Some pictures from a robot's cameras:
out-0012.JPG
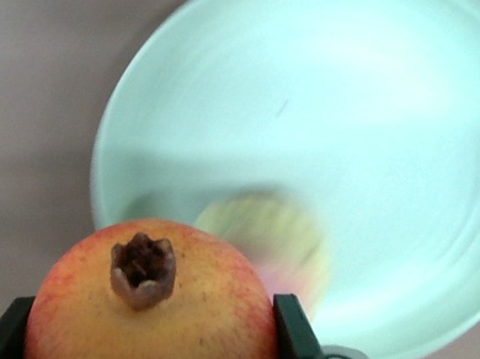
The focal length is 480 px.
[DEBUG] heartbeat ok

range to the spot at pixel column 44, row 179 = 264 millimetres
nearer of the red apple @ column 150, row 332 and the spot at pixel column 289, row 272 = The red apple @ column 150, row 332
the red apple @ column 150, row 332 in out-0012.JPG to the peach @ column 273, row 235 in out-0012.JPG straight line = 163 millimetres
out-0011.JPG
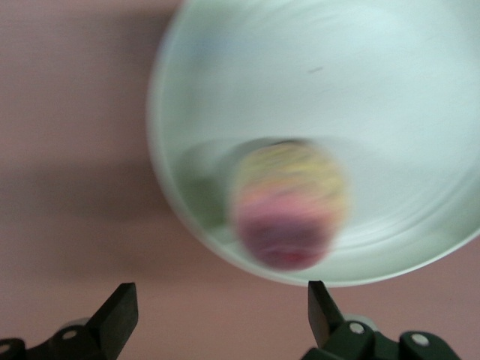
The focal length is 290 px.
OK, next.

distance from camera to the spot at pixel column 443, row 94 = 174 millimetres
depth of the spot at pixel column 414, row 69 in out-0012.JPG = 244 millimetres
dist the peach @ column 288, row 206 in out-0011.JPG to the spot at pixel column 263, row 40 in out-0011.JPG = 98 millimetres
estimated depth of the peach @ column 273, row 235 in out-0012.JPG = 274 millimetres
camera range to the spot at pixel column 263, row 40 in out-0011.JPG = 168 millimetres
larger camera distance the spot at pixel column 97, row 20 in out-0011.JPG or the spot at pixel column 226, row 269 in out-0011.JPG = The spot at pixel column 226, row 269 in out-0011.JPG
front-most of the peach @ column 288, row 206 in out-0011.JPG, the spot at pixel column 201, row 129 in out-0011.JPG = The peach @ column 288, row 206 in out-0011.JPG
